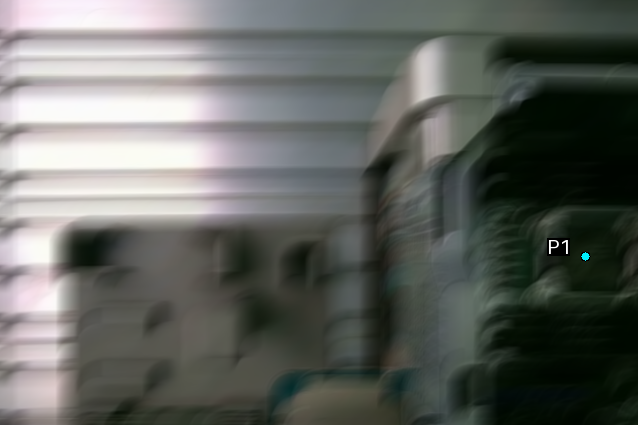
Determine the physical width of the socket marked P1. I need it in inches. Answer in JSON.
{"estimate_in": 2.3}

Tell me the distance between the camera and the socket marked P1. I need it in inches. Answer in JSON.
{"estimate_in": 14.6}

